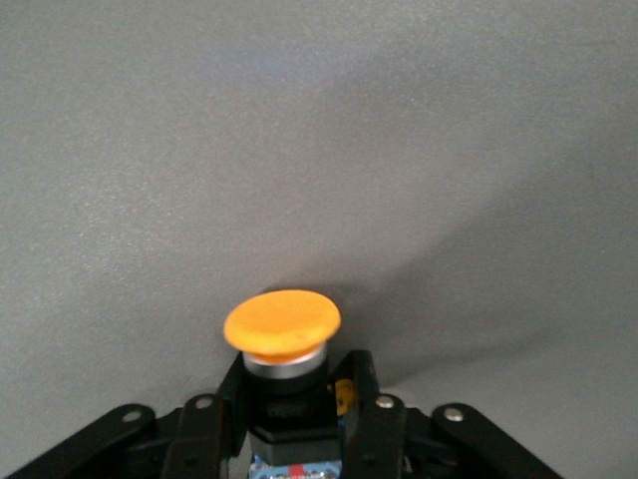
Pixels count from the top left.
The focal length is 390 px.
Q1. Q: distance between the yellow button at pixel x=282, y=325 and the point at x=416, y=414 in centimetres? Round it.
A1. 5 centimetres

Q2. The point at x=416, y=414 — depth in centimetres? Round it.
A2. 12 centimetres

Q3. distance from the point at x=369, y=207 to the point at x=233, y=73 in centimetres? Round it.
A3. 7 centimetres

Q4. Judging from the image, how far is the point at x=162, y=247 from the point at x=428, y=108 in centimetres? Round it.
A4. 11 centimetres

